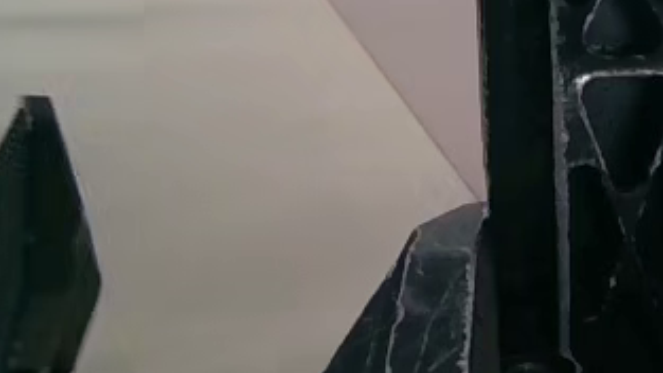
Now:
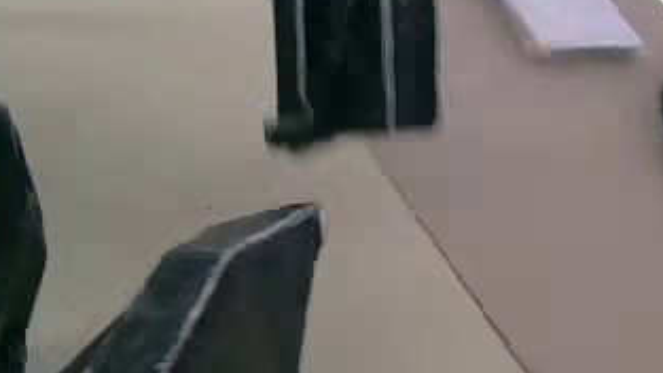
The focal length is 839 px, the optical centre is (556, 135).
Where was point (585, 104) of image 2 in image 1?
hidden
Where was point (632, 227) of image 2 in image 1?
out of view
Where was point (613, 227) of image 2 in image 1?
out of view
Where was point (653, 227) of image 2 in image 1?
out of view
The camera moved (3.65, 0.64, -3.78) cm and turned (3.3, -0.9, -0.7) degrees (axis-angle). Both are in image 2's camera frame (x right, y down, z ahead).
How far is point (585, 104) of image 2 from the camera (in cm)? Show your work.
Same point in image 1: hidden, so can't triangulate
Estimated depth ≈ 56.5 cm
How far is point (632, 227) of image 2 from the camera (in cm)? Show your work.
Same point in image 1: out of view, so can't triangulate
Estimated depth ≈ 49.0 cm
